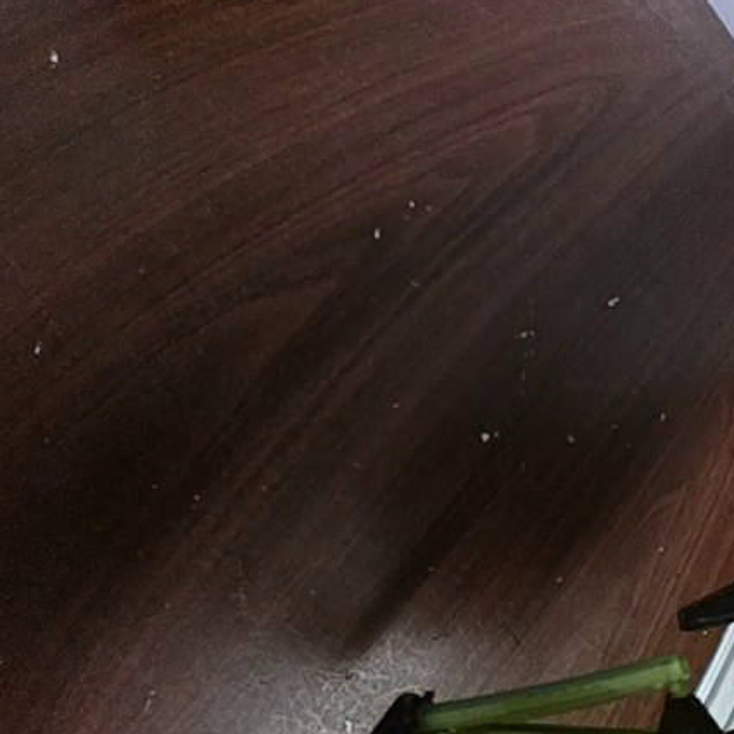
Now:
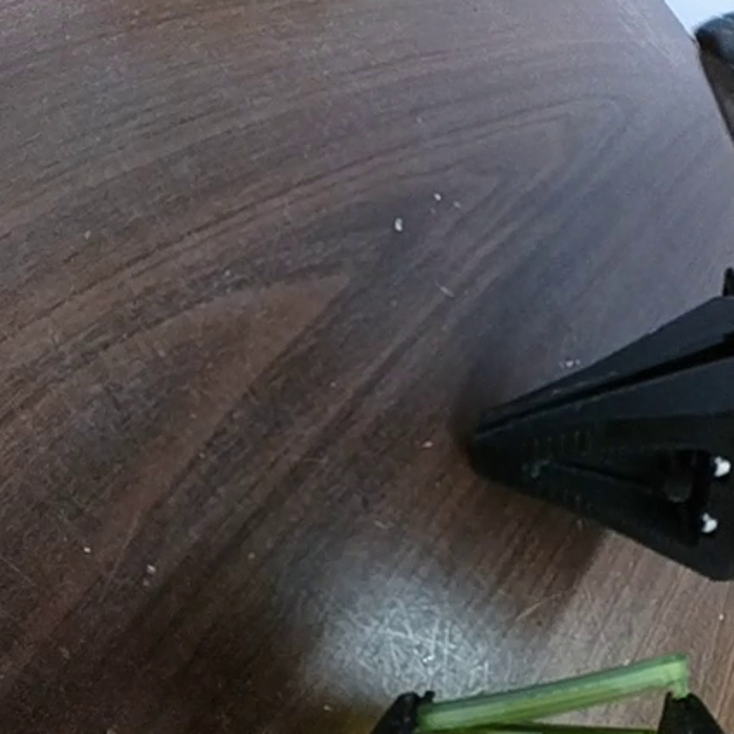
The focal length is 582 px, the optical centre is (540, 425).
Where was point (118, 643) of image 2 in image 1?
[174, 546]
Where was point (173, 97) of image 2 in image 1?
[194, 150]
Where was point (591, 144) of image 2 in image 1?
[568, 130]
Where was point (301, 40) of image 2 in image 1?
[295, 79]
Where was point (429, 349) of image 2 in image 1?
[399, 332]
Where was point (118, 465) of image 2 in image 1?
[173, 430]
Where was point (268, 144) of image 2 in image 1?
[271, 179]
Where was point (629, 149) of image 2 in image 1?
[610, 128]
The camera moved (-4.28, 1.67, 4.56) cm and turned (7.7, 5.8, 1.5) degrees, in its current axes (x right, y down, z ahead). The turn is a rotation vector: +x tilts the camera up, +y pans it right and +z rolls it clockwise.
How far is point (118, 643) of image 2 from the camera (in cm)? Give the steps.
Same point in image 1: (174, 546)
Lens distortion: too large to triangulate
Depth: about 8.8 cm
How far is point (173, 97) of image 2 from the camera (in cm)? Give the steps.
Same point in image 1: (194, 150)
Lens distortion: too large to triangulate
Depth: about 11.9 cm
